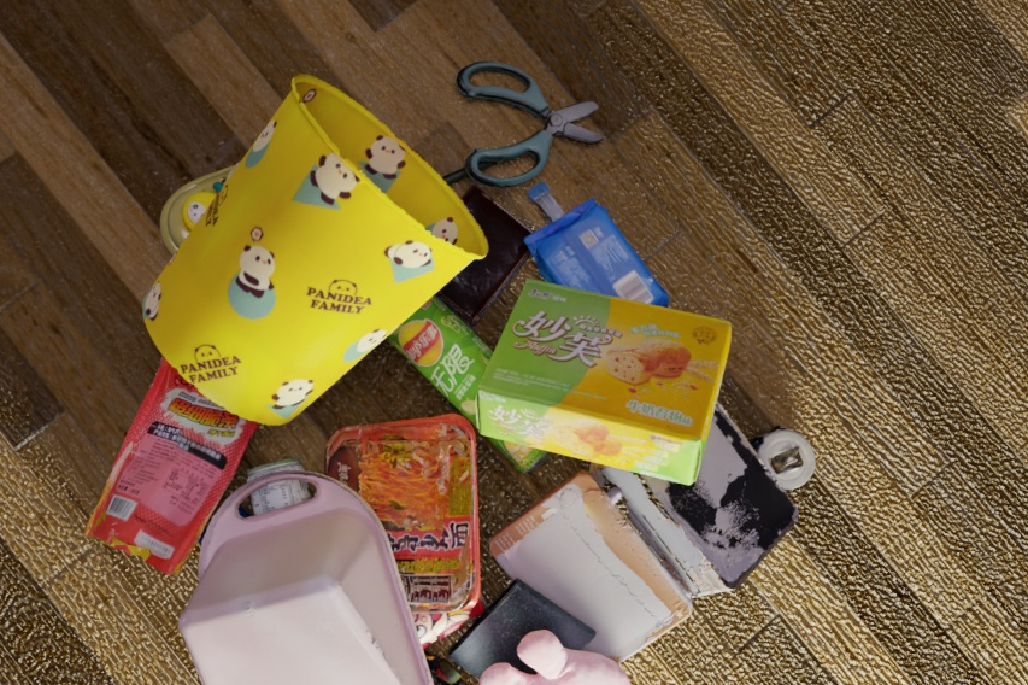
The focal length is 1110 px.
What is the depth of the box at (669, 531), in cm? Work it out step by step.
Opposite edges: (551, 601), (802, 437)
Physical size ≈ 29.5 cm
Size in pixels = √((802 − 551)² + (601 − 437)²) = 300 px
Distance = focal length × physical size ÷ size in pixels = 1110 × 29.5 ÷ 300 = 109.2 cm
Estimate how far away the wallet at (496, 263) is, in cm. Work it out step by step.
Opposite edges: (508, 212), (439, 297)
Physical size ≈ 11.6 cm
Size in pixels = √((508 − 439)² + (297 − 212)²) = 109 px
Distance = focal length × physical size ÷ size in pixels = 1110 × 11.6 ÷ 109 = 118.1 cm
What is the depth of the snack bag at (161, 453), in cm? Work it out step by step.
Opposite edges: (207, 398), (129, 554)
Physical size ≈ 17.4 cm
Size in pixels = √((207 − 129)² + (554 − 398)²) = 174 px
Distance = focal length × physical size ÷ size in pixels = 1110 × 17.4 ÷ 174 = 111.0 cm
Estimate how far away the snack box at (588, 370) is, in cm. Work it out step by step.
Opposite edges: (492, 354), (715, 407)
Physical size ≈ 21.7 cm
Size in pixels = √((715 − 492)² + (407 − 354)²) = 229 px
Distance = focal length × physical size ÷ size in pixels = 1110 × 21.7 ÷ 229 = 105.2 cm
